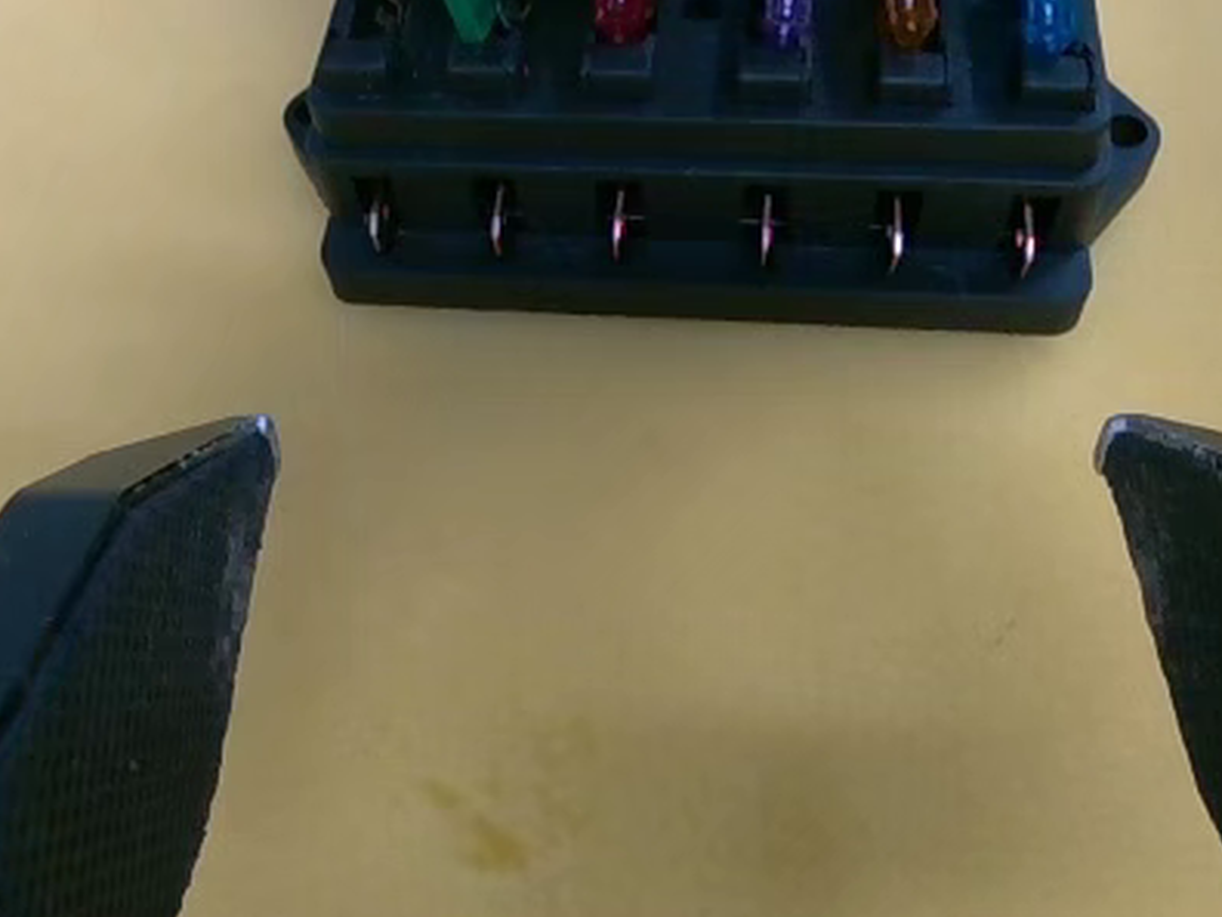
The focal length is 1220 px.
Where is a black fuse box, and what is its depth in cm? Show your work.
Position in the image: (695, 171)
Edges: (311, 88), (1156, 126)
Size in pixels = √((1156 - 311)² + (126 - 88)²) = 846 px
Physical size ≈ 10.2 cm
Depth = focal length × physical size / size in pixels = 1220 × 10.2 / 846 = 14.7 cm
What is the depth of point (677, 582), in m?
0.14
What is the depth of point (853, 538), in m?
0.14
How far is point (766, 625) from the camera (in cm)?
13.4
